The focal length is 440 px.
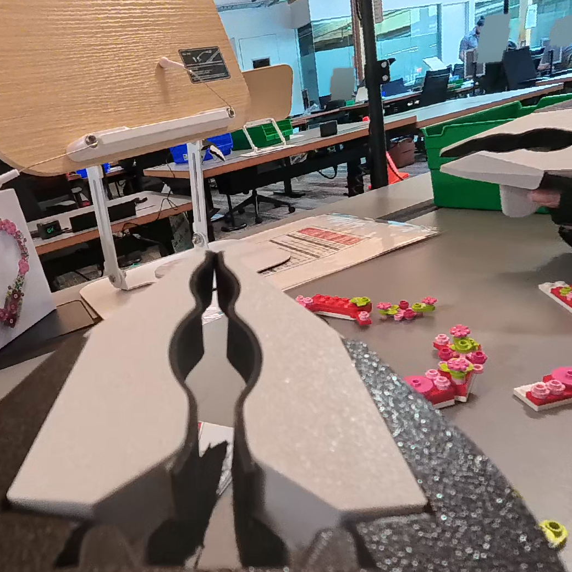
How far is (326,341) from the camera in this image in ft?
0.32

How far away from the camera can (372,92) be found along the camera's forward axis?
0.77m

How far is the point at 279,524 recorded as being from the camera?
2.84 inches

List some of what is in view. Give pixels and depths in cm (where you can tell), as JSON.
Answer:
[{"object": "wooden book stand", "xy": [52, 33], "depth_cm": 38.2}, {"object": "green bin", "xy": [461, 190]}]

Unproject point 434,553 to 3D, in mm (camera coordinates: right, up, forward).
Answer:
(19, -35, 62)

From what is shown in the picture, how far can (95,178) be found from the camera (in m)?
0.42

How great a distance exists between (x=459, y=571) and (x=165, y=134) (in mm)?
450

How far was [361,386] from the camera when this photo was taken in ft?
0.29

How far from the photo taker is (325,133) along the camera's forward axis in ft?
7.21

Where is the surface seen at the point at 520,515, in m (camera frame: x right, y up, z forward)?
(0.032, -0.033, 0.069)

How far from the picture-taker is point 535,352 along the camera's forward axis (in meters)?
0.29

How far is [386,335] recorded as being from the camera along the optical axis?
33.1 cm
